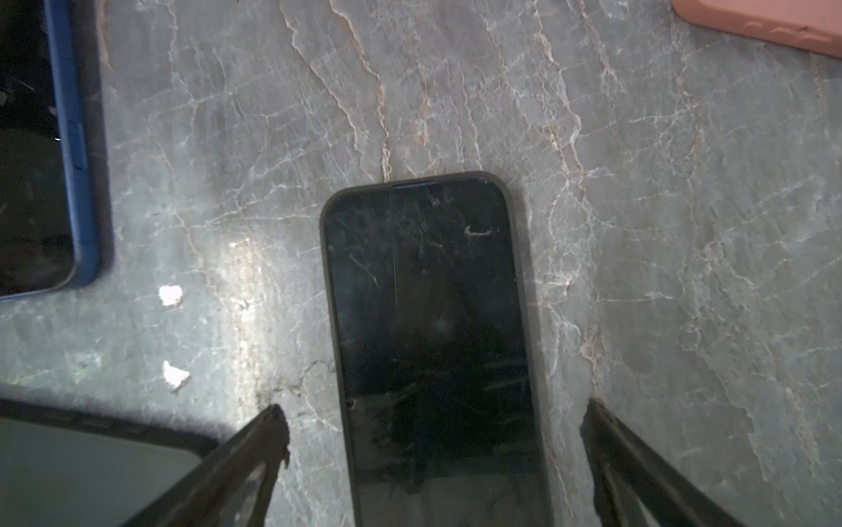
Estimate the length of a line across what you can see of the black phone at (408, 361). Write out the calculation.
Physical span ~ 7.2 cm
Endpoints: (336, 371), (527, 347)
Span in pixels = sqrt((527 - 336)**2 + (371 - 347)**2) = 193 px
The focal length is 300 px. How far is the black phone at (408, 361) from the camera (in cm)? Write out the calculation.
Distance from the camera = focal length * physical span / span in pixels = 300 * 7.2 / 193 = 11.2 cm
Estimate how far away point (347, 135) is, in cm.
12.5
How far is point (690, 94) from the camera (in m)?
0.132
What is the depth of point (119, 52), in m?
0.122
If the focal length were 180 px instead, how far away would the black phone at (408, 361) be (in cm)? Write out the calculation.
Distance from the camera = focal length * physical span / span in pixels = 180 * 7.2 / 193 = 6.7 cm
